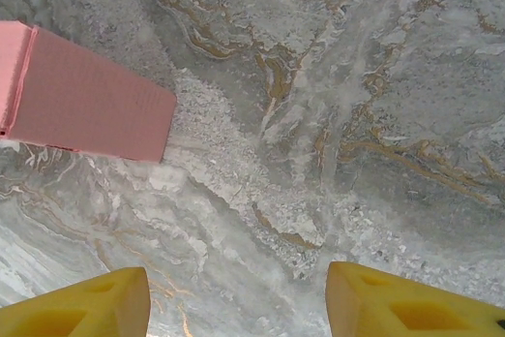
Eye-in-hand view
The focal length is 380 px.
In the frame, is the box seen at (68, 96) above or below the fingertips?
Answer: Above.
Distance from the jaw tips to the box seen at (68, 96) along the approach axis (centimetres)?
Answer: 7.4 cm.
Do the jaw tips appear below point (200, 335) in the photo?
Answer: No.
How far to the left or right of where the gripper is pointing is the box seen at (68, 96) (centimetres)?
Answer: Left by 6.7 cm.
